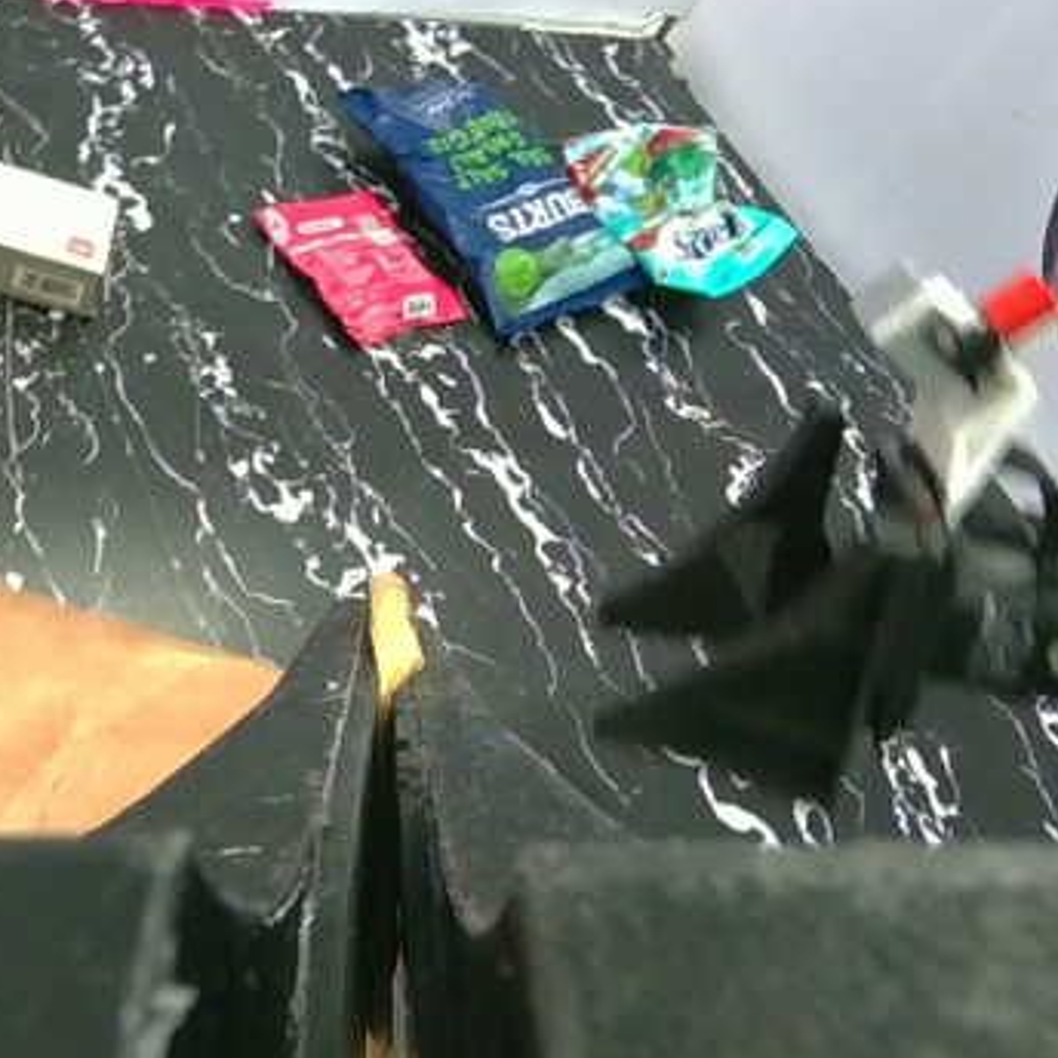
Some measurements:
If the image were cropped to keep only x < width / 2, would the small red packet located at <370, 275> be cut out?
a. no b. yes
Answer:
a
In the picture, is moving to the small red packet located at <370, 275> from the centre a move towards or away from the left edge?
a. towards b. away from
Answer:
a
